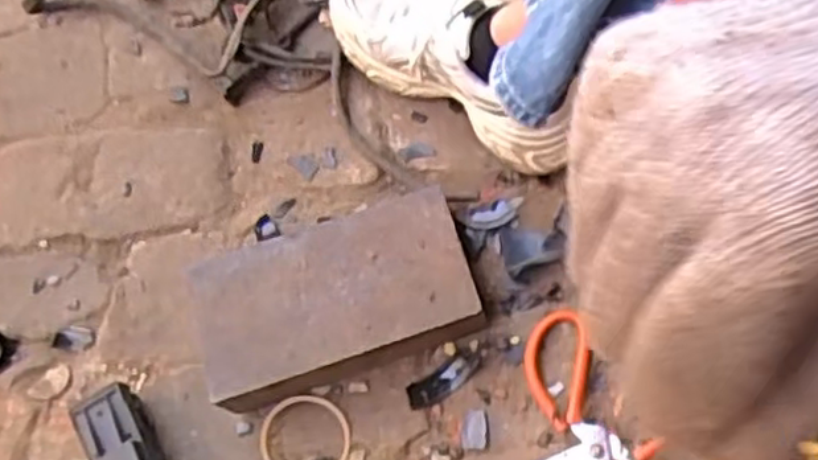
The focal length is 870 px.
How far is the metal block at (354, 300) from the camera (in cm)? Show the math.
Edges: (199, 347), (465, 251)
True size ≈ 22.8 cm
Size in pixels = sqrt((465 - 199)^2 + (347 - 251)^2) = 283 px
Distance from the camera = focal length * true size / size in pixels = 870 * 22.8 / 283 = 70.1 cm
